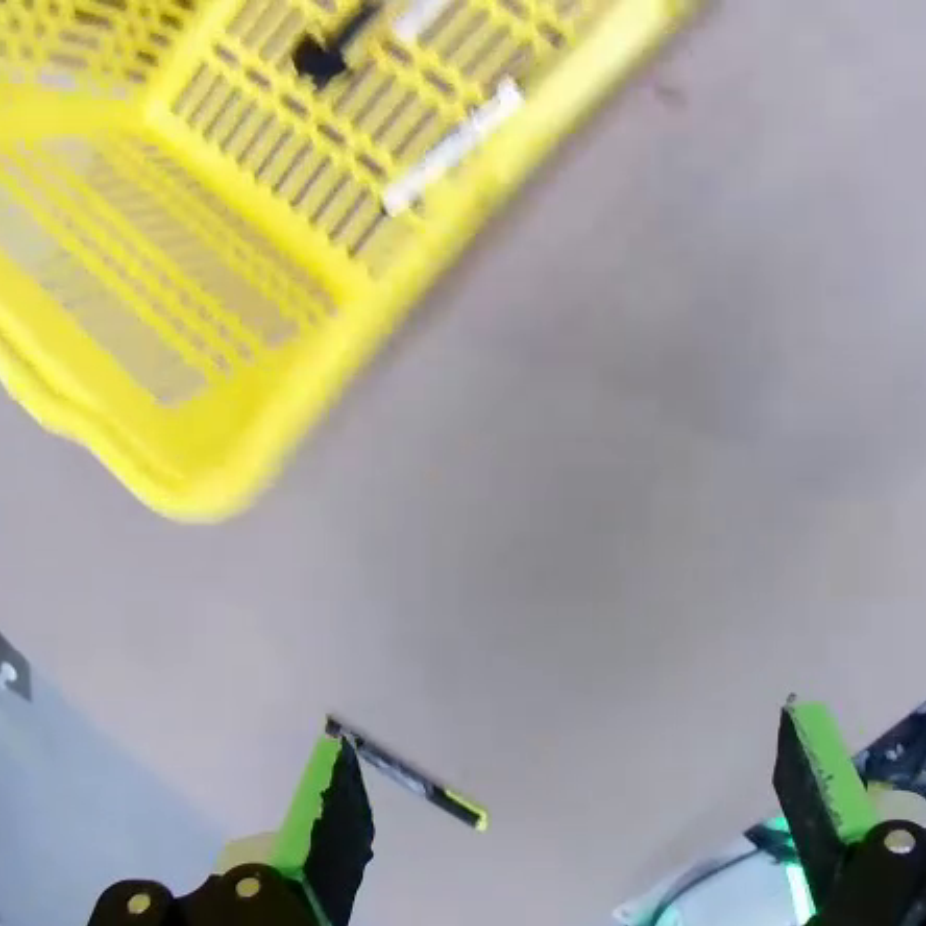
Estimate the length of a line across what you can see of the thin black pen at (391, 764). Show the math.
Real size ≈ 12.9 cm
Edge pixels: (325, 724), (485, 823)
Size in pixels = sqrt((485 - 325)^2 + (823 - 724)^2) = 188 px
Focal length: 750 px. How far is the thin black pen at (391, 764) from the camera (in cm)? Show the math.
Depth = focal length * real size / size in pixels = 750 * 12.9 / 188 = 51.5 cm
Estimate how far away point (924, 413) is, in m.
0.352
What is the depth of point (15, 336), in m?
0.208
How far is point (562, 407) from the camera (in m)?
0.382
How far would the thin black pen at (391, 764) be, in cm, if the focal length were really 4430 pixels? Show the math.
Depth = focal length * real size / size in pixels = 4430 * 12.9 / 188 = 304.0 cm
